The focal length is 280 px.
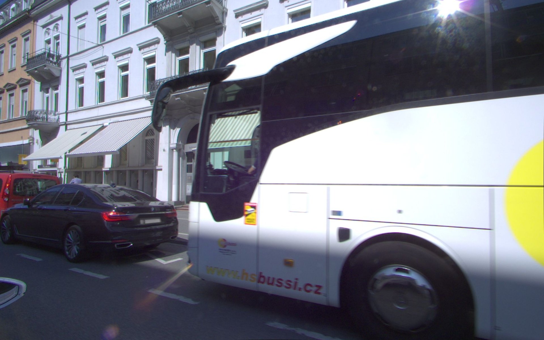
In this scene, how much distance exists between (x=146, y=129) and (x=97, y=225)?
12.6 metres

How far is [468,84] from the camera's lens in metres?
2.39

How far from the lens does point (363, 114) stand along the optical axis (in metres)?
2.71

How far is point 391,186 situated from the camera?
261cm

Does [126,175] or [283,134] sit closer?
[283,134]

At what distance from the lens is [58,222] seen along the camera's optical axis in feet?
18.3

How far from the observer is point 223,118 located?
367 cm

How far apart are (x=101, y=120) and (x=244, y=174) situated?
1867cm

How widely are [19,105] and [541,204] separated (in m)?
33.2

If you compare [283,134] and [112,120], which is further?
[112,120]

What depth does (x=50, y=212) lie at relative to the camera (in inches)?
224

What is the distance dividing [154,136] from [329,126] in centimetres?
1522

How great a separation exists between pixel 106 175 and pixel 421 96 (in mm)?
19730

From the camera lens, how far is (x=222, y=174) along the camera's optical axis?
3.89 metres

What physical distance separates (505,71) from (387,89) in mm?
906

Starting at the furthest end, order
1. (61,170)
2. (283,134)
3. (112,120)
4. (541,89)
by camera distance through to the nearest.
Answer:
(61,170) → (112,120) → (283,134) → (541,89)

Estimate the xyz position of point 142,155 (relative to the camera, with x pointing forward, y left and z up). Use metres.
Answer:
(16.39, 7.63, 1.08)

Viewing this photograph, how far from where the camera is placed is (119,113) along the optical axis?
17289 mm

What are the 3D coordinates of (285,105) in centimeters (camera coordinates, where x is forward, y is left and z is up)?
(319, -15, 77)

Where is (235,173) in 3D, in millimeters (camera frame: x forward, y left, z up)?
(3628, 479, 23)

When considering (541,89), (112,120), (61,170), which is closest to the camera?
(541,89)

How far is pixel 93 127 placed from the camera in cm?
1815

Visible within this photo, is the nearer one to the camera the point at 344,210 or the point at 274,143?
the point at 344,210
